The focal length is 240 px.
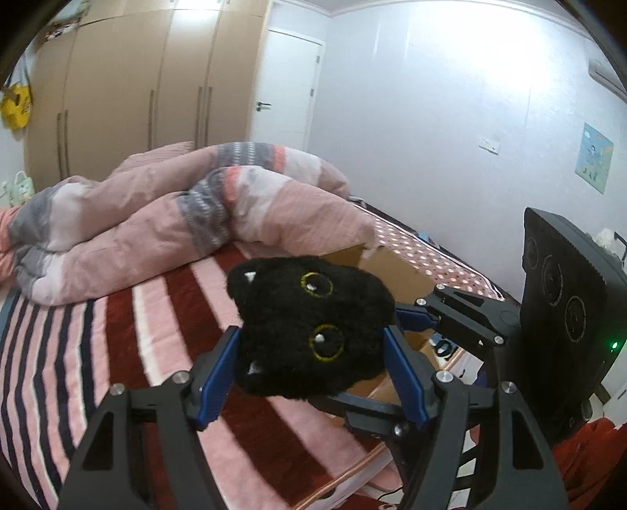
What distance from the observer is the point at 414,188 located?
6.358ft

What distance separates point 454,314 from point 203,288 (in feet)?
1.482

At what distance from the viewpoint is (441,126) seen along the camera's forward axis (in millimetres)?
1520

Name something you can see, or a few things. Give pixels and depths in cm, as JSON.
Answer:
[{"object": "door", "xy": [286, 90], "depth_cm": 230.7}]

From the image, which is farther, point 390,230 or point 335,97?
point 335,97

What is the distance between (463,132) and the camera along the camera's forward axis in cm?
139.3

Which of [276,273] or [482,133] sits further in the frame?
[482,133]

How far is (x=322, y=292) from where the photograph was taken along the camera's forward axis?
0.383 feet

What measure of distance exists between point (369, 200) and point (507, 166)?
144.4 centimetres

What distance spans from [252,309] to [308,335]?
29mm

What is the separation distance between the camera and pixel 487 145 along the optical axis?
1269 millimetres

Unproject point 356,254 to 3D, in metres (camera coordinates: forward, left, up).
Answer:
(0.332, -0.060, 0.016)

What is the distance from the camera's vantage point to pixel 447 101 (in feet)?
4.518

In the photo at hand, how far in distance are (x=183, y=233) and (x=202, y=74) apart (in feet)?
5.950

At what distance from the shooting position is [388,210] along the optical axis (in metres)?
2.231

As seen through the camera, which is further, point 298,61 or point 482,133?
point 298,61

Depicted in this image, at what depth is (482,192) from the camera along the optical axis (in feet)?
4.712

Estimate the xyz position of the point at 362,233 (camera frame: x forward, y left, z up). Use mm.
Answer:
(509, -107, 69)
